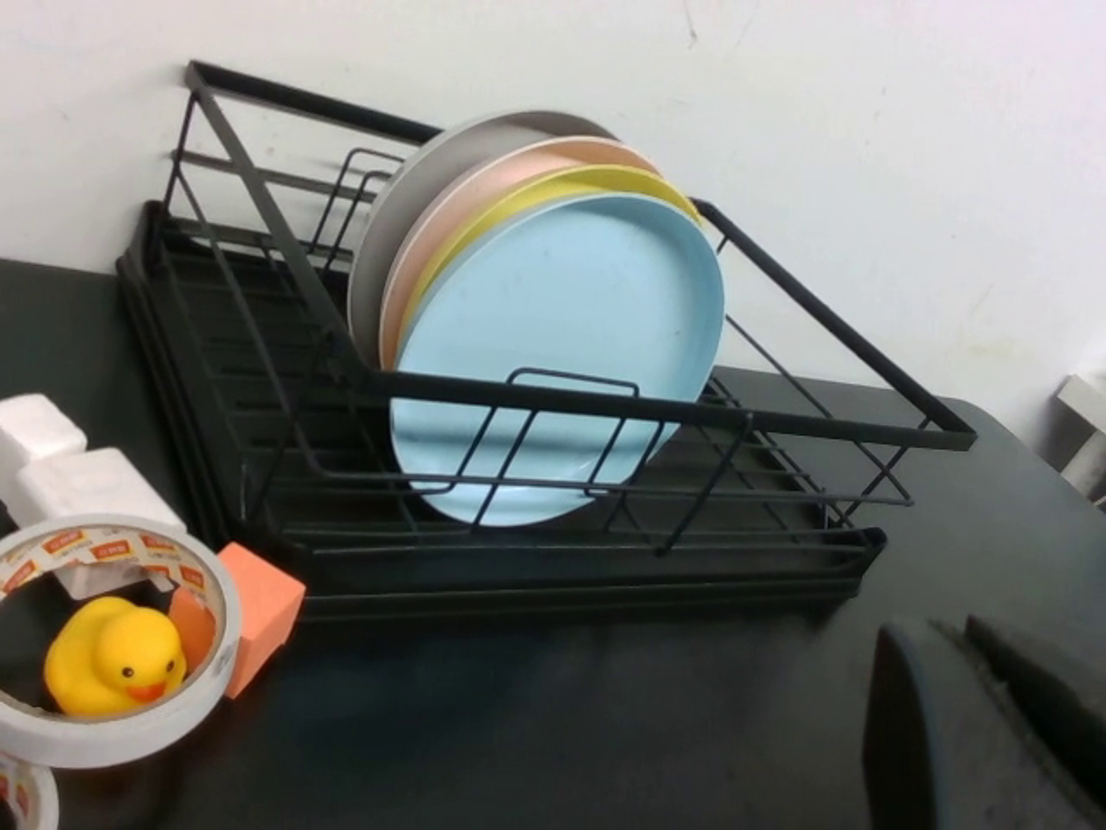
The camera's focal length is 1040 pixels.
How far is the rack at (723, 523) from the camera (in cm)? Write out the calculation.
Actual size ≈ 50.3 cm
Edges: (128, 305), (863, 508)
Apparent size = √((863 − 128)² + (508 − 305)²) = 763 px
Distance = focal length × actual size / apparent size = 1040 × 50.3 / 763 = 68.6 cm
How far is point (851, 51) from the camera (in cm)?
80.2
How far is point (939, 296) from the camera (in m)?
1.05
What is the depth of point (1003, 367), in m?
1.19
